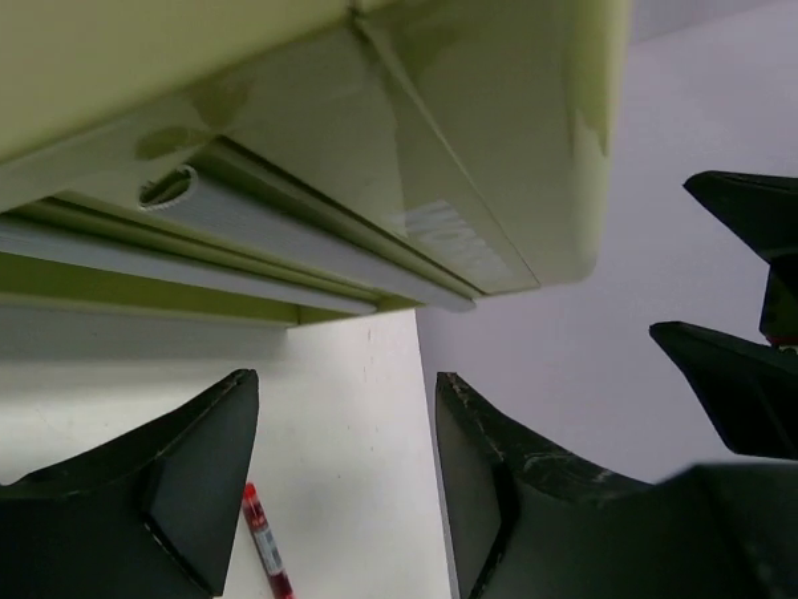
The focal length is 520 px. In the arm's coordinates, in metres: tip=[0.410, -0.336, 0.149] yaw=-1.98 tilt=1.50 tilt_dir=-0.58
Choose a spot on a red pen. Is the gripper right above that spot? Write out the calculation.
Red pen: at (254, 512)
Where the gripper would land: (31, 431)
Error right in the picture: about 0.140 m
Error up in the picture: about -0.009 m
Picture right, in the arm's axes = (cos(yaw), sin(yaw)) = (cos(-1.98), sin(-1.98)) = (-0.398, -0.917)
Picture up, in the arm's axes = (-sin(yaw), cos(yaw)) = (0.917, -0.398)
Move = error right * picture right + error up * picture up = 0.140 * (-0.398, -0.917) + (-0.009) * (0.917, -0.398) = (-0.064, -0.125) m
Goal = tip + move = (0.410, -0.336) + (-0.064, -0.125) = (0.346, -0.461) m
Length of the move = sqrt((-0.064)^2 + (-0.125)^2) = 0.140 m
Lined up (within 0.02 m)? 0.140 >= 0.02, so no
